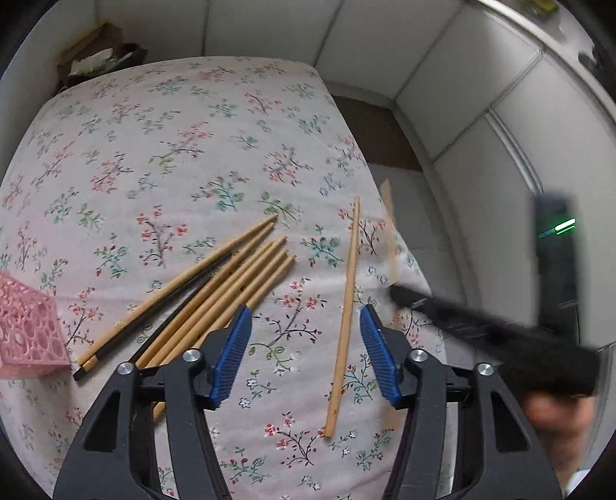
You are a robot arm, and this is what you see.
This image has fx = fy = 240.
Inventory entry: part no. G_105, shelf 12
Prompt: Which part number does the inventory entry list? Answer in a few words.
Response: Part no. G_105

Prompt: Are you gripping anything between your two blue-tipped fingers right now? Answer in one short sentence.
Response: No, your fingers are open and don't appear to be holding anything.

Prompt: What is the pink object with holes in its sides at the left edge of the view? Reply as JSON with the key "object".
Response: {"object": "plastic basket"}

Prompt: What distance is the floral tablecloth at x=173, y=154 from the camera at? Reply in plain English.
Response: Estimated at 210 millimetres.

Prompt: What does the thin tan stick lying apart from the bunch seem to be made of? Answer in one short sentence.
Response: It seems to be made of wood or bamboo.

